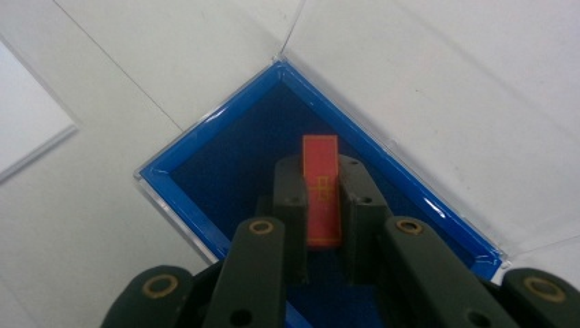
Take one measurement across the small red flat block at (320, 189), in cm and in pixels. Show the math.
Real size ≈ 3.5 cm
Endpoints: (319, 135), (323, 247)
Size in pixels = √((323 - 319)² + (247 - 135)²) = 112 px
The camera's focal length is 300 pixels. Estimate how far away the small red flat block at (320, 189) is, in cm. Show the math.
Distance = focal length × real size / size in pixels = 300 × 3.5 / 112 = 9.4 cm
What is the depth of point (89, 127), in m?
0.14
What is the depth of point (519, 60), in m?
0.18
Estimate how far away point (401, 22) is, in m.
0.18
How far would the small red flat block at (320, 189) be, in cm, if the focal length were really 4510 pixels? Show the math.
Distance = focal length × real size / size in pixels = 4510 × 3.5 / 112 = 140.9 cm
